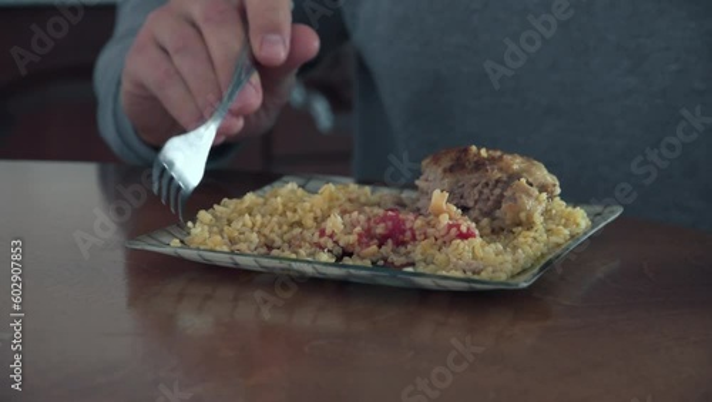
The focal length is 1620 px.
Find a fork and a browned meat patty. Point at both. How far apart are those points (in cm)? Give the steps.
Fork: pixel (195, 146), depth ≈ 101.3 cm
Browned meat patty: pixel (489, 184), depth ≈ 96.2 cm
Difference in the image plane ≈ 18.1 cm
Depth difference = 101.3 − 96.2 = 5.1 cm
Straight-line distance = √(difference in the image plane² + depth difference²) = √(18.1² + 5.1²) = 18.8 cm
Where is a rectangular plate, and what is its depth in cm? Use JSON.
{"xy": [353, 270], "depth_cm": 83.5}
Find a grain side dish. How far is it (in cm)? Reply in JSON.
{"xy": [403, 230], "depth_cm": 89.9}
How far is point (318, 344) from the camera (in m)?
0.786
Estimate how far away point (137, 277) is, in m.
0.888
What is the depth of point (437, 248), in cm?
87.9
